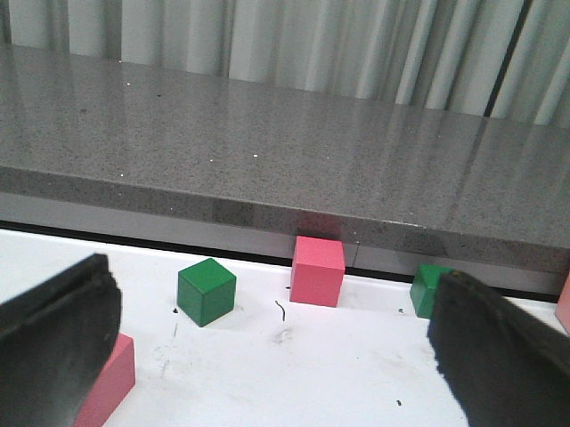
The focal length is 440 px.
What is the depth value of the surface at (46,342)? 72 mm
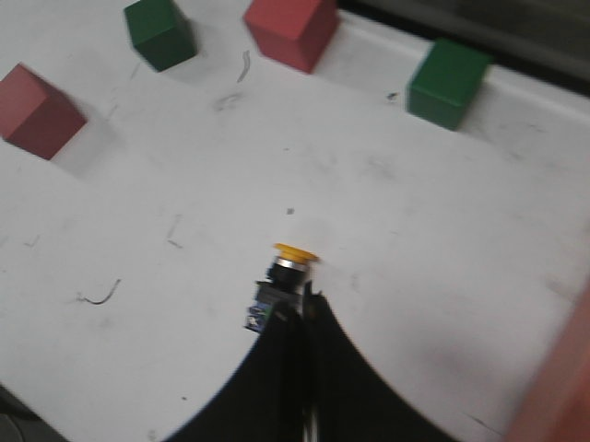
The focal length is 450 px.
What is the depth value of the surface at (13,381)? 443 mm
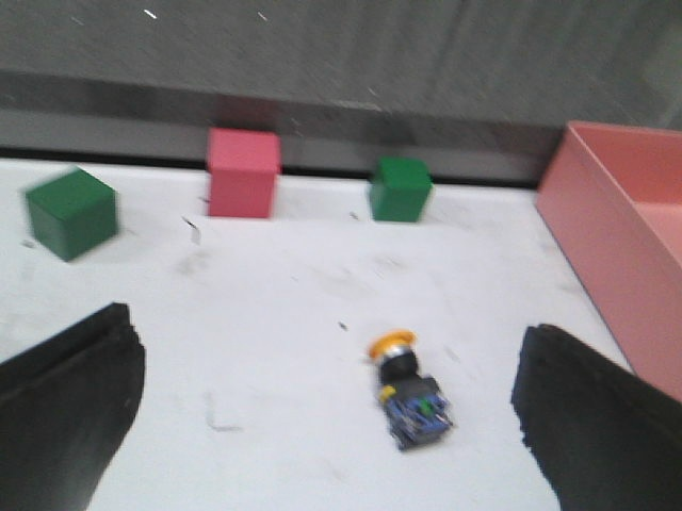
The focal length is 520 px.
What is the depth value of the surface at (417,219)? 522 mm
